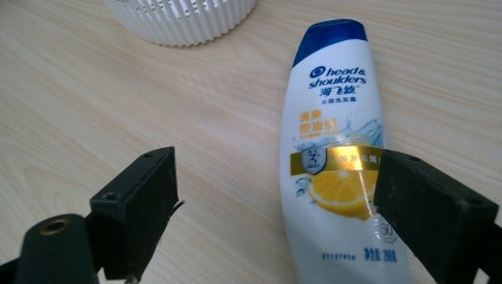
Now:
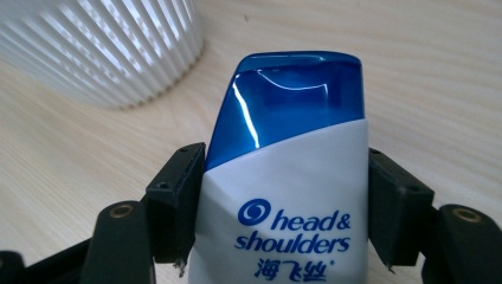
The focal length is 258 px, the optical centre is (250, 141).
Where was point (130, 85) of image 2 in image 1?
[206, 20]
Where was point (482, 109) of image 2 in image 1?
[488, 33]
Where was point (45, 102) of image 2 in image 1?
[124, 47]
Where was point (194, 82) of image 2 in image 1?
[250, 27]
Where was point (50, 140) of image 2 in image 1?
[131, 72]
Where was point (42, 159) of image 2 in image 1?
[125, 85]
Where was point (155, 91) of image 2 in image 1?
[221, 31]
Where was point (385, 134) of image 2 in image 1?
[410, 54]
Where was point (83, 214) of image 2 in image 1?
[165, 121]
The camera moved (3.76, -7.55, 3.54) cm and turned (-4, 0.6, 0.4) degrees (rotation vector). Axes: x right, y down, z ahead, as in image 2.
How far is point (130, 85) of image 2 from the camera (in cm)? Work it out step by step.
Match in image 1: (206, 20)
Lens distortion: small
Corrected for the turn = (206, 20) rotated by (4, -0.6, -0.4) degrees = (201, -3)
Shift in y = -3 - 85 = -88 px
Pixels from centre = -3 - 141 = -144 px
Depth = (focal length * move down - pixels from centre * move ahead) / shift = (258 * (-7.55) - (-144) * 3.54) / (-88) = (-1947.9 - (-509.76)) / (-88) = -1438.14 / (-88) = 16.3 cm
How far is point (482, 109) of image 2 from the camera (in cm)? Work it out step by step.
Match in image 1: (488, 33)
Lens distortion: small
Corrected for the turn = (488, 33) rotated by (4, -0.6, -0.4) degrees = (490, 11)
Shift in y = 11 - 109 = -98 px
Pixels from centre = 11 - 141 = -130 px
Depth = (focal length * move down - pixels from centre * move ahead) / shift = (258 * (-7.55) - (-130) * 3.54) / (-98) = (-1947.9 - (-460.2)) / (-98) = -1487.7 / (-98) = 15.2 cm
